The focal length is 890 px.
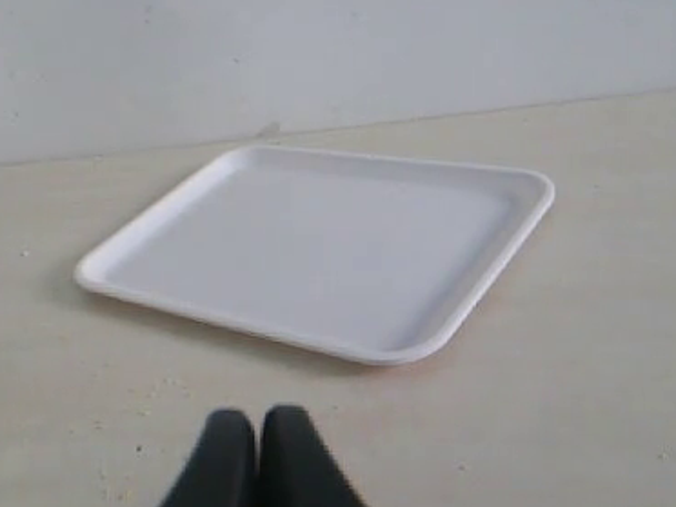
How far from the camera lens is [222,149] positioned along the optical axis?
2.313 ft

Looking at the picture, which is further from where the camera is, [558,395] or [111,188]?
[111,188]

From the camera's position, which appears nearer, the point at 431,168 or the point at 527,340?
the point at 527,340

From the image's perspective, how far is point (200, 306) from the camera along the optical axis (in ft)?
1.689

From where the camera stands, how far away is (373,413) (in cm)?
41.9

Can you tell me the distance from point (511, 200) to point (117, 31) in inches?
12.96

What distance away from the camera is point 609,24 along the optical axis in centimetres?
62.5

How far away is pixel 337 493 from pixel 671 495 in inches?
11.66

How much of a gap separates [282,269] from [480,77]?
230 millimetres

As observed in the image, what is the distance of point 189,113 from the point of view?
0.707 m

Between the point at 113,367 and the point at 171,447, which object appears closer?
the point at 171,447

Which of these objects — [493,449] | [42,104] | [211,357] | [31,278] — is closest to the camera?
[493,449]

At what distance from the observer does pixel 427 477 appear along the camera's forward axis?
381 millimetres

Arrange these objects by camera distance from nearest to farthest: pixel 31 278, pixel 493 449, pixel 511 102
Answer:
pixel 493 449 → pixel 31 278 → pixel 511 102

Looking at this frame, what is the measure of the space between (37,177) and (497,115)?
37.7cm

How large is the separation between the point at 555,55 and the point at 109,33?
32.9 cm

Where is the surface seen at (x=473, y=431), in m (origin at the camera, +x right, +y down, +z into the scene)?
(0.058, 0.077, 0.399)

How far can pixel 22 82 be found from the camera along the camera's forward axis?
710 mm

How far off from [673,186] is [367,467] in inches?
10.55

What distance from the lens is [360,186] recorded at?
0.605 meters

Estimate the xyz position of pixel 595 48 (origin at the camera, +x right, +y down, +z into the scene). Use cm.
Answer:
(17.6, -14.2, 63.6)

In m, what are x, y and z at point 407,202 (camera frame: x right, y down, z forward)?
(0.044, -0.033, 0.577)

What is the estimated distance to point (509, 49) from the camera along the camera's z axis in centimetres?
64.4
